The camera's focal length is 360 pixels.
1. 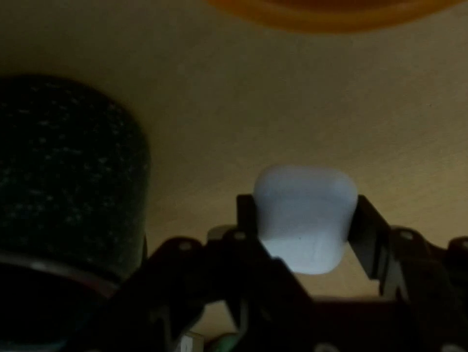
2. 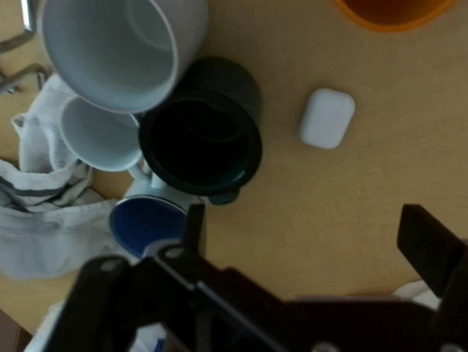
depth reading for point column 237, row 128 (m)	0.367
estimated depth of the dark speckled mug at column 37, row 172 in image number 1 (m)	0.121
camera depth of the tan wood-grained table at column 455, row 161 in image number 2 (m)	0.370
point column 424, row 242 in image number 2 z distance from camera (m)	0.139
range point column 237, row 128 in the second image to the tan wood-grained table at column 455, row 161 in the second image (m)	0.228
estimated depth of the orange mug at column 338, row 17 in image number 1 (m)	0.058
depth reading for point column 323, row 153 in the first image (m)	0.210
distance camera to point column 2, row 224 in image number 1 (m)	0.105
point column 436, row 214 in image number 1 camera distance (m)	0.268
